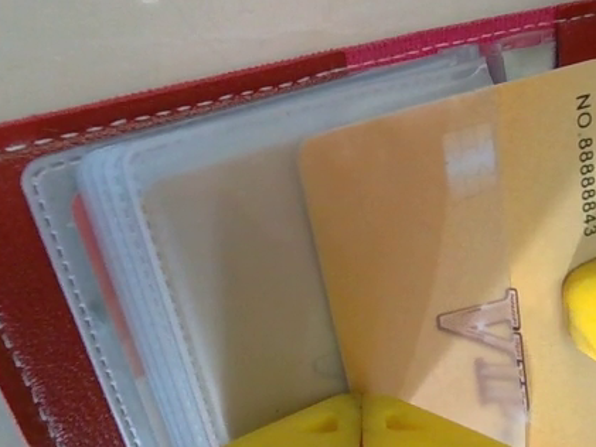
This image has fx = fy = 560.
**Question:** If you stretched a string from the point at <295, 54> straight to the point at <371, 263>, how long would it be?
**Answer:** About 1.3 inches.

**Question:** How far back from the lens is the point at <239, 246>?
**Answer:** About 3.0 inches.

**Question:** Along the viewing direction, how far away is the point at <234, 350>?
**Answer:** About 3.1 inches.

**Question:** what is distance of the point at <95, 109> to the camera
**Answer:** About 2.9 inches.

